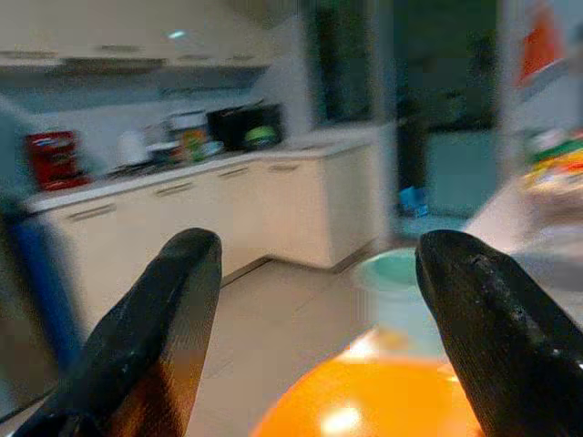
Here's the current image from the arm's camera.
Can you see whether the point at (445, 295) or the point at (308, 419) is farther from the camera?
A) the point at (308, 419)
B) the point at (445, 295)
A
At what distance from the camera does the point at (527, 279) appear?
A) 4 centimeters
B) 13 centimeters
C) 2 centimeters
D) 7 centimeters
D
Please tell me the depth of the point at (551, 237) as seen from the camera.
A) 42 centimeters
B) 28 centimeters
A
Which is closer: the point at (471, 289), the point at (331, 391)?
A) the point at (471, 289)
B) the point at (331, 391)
A
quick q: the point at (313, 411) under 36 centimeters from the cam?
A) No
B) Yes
B
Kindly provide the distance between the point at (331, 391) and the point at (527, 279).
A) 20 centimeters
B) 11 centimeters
A
